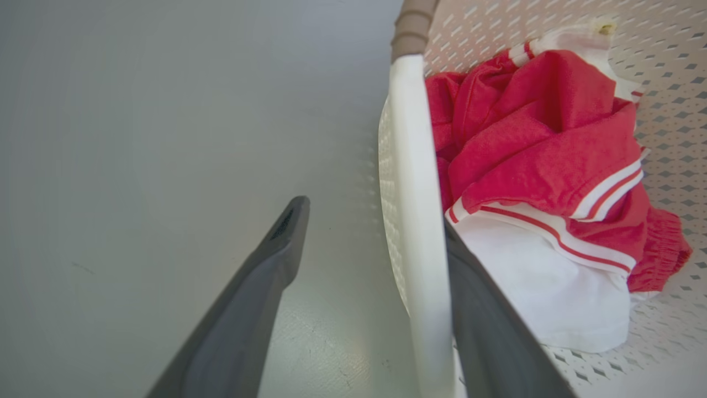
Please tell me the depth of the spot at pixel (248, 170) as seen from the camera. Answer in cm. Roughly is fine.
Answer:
21 cm
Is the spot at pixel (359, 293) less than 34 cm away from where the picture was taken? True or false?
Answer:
true
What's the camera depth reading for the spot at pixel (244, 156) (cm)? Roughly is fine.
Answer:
21 cm
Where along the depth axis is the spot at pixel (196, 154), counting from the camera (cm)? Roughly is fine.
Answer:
21 cm
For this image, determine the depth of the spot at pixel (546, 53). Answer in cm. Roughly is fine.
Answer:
16 cm
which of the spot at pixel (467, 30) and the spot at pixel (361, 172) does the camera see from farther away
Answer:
the spot at pixel (361, 172)
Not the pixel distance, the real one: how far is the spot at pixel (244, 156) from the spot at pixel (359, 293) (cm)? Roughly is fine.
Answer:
14 cm
